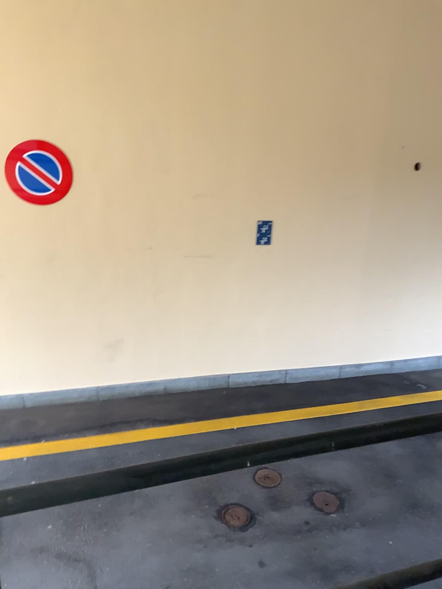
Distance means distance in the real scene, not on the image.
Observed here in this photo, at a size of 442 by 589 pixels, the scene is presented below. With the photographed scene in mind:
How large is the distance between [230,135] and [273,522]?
2.97 metres

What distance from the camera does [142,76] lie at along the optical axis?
12.4 ft

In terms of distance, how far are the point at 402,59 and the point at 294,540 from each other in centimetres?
396

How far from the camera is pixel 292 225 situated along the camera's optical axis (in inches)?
177

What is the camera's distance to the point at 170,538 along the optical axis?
3.02 meters

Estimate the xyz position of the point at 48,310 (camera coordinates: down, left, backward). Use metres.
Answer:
(0.19, 1.47, -4.17)

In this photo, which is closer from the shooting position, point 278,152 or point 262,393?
point 278,152

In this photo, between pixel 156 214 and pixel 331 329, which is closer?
pixel 156 214

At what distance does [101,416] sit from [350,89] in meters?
3.58

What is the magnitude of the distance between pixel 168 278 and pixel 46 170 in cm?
134

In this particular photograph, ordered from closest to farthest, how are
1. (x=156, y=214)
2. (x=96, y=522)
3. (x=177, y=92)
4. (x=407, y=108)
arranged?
(x=96, y=522) < (x=177, y=92) < (x=156, y=214) < (x=407, y=108)

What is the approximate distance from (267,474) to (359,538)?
789mm

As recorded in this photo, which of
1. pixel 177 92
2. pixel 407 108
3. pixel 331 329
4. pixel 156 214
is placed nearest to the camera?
pixel 177 92

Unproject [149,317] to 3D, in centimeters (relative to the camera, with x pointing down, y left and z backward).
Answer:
(27, 64, -442)

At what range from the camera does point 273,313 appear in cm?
473

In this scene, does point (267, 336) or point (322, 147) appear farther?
point (267, 336)

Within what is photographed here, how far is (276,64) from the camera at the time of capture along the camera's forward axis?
13.1ft

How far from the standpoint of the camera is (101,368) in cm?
444

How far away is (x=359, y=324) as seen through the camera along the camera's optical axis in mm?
4949

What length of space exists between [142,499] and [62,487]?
277cm

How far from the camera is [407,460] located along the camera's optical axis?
390 centimetres

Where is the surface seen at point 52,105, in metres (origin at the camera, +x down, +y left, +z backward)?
(-1.38, 1.26, -3.68)

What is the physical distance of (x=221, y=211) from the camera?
169 inches
